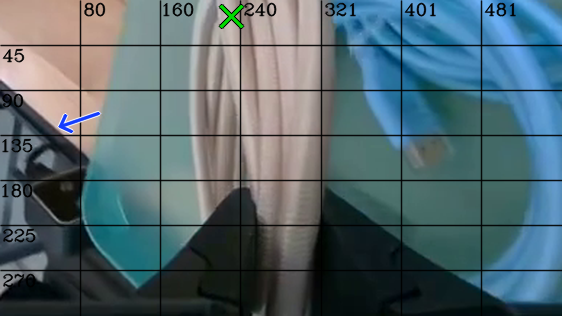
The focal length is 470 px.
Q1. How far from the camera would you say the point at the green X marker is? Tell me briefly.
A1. Roughly 0.091 m.

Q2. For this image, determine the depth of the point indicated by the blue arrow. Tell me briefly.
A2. Around 0.333 m.

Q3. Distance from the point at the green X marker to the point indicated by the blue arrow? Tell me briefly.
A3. 0.287 m

